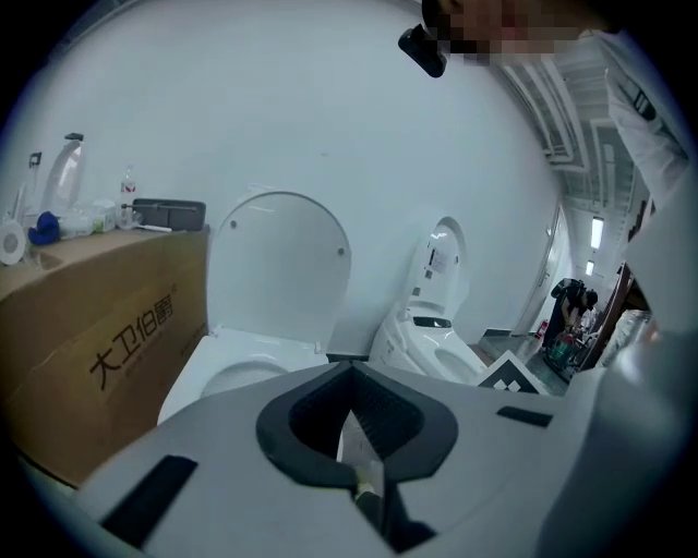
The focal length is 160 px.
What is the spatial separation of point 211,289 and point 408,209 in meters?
0.819

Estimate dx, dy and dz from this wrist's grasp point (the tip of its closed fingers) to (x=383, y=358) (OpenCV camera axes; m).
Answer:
(0.152, 0.321, 0.614)

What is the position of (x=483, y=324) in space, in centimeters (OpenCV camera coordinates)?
(124.6, 42.3, 125.2)

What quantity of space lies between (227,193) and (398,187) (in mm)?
727

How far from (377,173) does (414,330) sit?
2.265ft

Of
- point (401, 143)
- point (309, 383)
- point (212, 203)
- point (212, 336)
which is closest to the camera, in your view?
point (309, 383)

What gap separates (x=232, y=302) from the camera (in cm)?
37.2

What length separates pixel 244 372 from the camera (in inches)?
14.71

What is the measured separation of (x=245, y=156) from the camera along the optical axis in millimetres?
488

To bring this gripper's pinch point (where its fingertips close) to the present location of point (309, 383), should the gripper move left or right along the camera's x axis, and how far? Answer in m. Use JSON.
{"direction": "left", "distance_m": 0.029}

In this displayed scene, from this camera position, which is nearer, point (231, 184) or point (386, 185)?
point (231, 184)

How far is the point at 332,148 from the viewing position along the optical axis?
1.840ft

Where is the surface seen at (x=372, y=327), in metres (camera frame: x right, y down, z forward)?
(0.130, 0.276, 0.903)

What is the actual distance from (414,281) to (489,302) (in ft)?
3.437

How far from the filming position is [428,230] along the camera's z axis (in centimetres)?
67.9

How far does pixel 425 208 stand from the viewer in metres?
0.744

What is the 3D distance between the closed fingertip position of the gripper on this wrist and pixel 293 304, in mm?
345

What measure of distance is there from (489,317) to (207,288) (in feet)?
6.310

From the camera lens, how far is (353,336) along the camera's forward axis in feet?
2.927

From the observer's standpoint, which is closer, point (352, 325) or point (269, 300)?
point (269, 300)

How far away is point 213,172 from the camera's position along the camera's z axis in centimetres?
47.1

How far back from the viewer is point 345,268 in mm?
431

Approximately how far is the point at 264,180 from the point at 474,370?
3.779ft

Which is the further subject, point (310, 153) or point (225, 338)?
point (310, 153)

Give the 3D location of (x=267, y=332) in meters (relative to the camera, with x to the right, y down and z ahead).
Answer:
(-0.227, 0.151, 0.419)

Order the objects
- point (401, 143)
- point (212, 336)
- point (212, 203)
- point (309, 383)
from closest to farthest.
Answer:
point (309, 383)
point (212, 336)
point (212, 203)
point (401, 143)

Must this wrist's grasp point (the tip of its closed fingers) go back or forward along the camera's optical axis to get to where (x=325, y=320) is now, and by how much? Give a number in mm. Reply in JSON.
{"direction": "forward", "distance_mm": 343}
